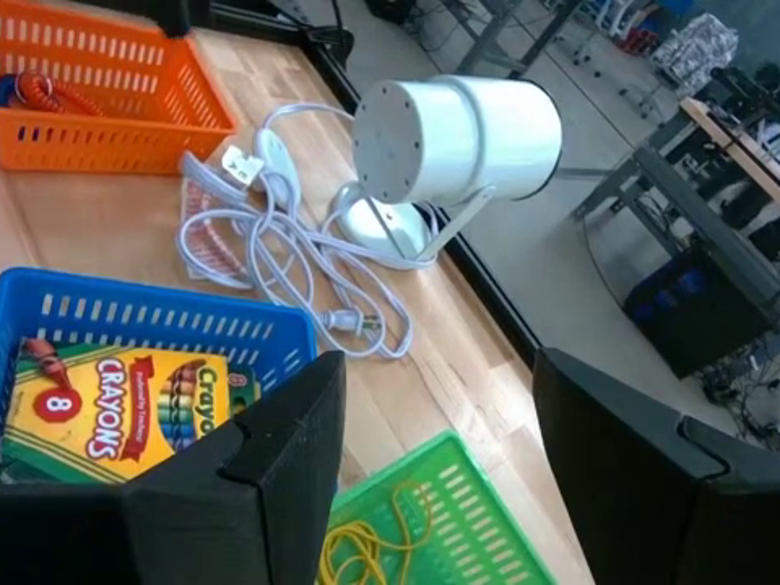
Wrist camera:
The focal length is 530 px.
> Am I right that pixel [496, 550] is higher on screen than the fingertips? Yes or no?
no
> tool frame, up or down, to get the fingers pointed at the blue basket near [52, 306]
down
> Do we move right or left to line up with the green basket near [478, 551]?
right
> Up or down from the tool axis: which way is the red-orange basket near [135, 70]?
up
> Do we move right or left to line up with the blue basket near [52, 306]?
left
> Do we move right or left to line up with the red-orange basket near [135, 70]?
left
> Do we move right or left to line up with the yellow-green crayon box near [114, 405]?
left
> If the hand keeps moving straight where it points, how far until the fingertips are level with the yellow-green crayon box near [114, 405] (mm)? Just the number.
116
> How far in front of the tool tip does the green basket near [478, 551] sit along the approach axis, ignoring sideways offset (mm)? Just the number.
148
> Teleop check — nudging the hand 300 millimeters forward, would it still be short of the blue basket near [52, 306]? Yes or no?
no
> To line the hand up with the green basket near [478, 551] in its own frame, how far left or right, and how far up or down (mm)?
right 34, down 204
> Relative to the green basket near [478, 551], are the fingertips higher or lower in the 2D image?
higher
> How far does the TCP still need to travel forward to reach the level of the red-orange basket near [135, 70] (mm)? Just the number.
350
